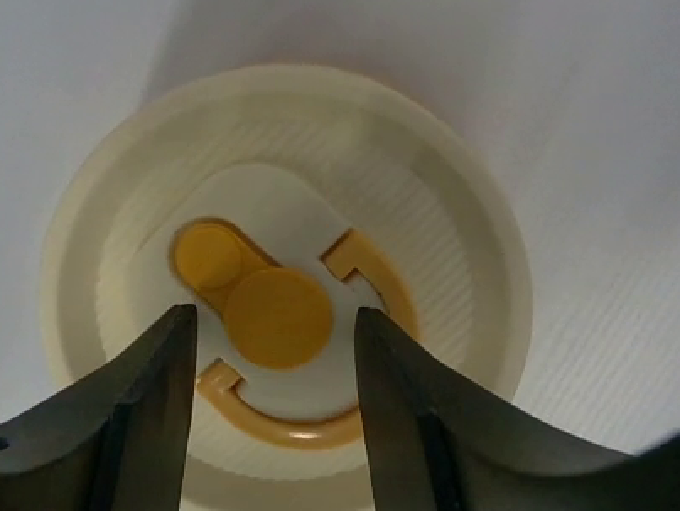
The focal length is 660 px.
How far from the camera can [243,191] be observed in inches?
5.76

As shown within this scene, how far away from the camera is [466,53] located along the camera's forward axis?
198 mm

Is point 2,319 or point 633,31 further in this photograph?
point 2,319

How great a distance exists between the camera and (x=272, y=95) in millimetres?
141

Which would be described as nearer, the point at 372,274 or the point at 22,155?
the point at 372,274

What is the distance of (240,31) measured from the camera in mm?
199

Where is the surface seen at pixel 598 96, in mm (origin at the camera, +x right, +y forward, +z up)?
(76, 200, 47)

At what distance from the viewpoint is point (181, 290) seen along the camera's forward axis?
15.2 cm

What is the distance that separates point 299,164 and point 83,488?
93mm

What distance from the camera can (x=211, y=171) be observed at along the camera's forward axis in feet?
0.480

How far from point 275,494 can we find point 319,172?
0.280 ft

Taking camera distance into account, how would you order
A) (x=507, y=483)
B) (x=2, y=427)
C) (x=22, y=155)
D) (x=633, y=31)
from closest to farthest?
(x=507, y=483) → (x=2, y=427) → (x=633, y=31) → (x=22, y=155)

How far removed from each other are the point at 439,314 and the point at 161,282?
0.213 feet

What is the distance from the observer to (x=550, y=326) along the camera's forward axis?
0.223 m

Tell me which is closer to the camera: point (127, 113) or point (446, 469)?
point (446, 469)

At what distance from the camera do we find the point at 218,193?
5.76 inches

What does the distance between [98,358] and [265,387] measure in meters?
0.042

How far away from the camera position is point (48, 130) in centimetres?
21.1

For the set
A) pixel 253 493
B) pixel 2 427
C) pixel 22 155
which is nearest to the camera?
pixel 2 427

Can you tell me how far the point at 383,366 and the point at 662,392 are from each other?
153mm

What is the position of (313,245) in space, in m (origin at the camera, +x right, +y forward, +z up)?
(-0.006, 0.149, 0.002)

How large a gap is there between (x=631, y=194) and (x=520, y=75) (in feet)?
0.166

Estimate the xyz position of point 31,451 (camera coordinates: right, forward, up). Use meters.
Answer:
(-0.033, 0.069, -0.021)
